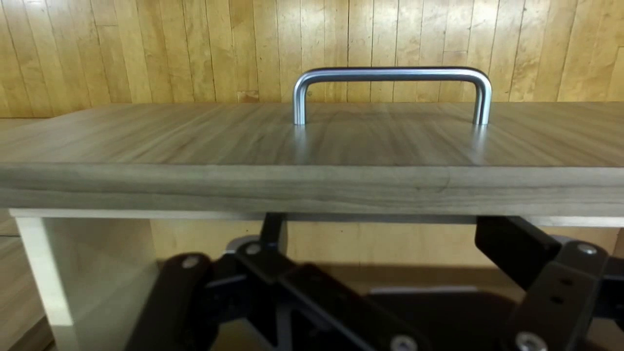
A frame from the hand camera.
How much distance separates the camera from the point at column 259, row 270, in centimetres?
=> The depth is 10.1 cm.
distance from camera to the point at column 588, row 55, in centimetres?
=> Somewhere near 84.9 cm.
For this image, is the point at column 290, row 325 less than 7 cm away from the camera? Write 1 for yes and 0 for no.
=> 0
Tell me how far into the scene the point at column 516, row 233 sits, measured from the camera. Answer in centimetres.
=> Roughly 12.8 cm from the viewpoint.
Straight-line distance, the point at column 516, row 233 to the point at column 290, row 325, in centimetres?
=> Best guess: 8.8 cm.
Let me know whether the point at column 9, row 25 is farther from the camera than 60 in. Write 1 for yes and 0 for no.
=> 0
